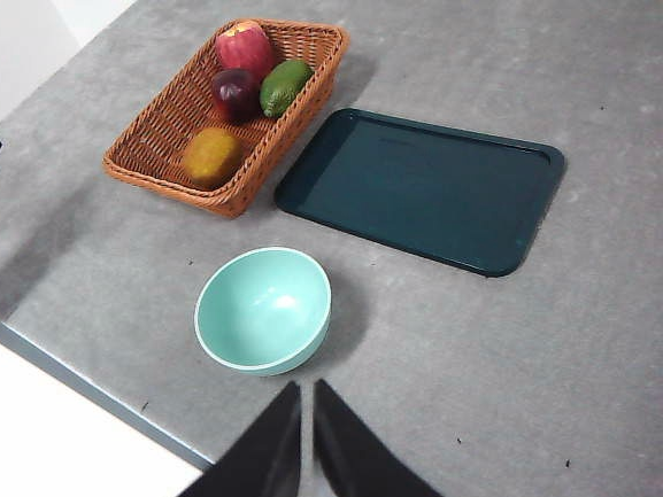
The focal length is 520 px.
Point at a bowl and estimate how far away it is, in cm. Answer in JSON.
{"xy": [262, 310], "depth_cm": 48.3}
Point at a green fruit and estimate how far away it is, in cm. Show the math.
Location: (285, 87)
Edge pixels: (262, 110), (302, 61)
Apparent size = √((302 - 262)² + (110 - 61)²) = 63 px
Actual size ≈ 7.3 cm
Depth = focal length × actual size / apparent size = 520 × 7.3 / 63 = 60.3 cm
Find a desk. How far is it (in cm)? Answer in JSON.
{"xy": [571, 344], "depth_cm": 41.3}
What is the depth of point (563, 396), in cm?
39.3
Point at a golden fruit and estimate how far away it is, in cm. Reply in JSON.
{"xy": [211, 156], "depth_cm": 56.3}
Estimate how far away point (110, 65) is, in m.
0.822
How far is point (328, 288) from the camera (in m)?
0.434
